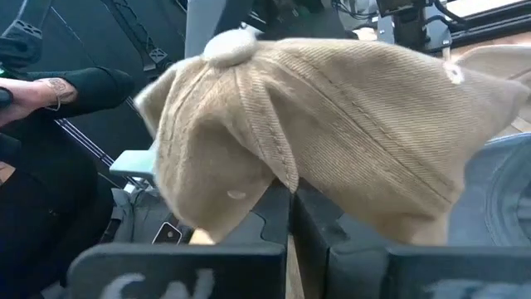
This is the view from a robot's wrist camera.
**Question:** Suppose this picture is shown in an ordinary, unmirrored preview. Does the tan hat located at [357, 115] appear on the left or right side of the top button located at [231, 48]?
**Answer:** right

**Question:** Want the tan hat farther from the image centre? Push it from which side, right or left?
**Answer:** left

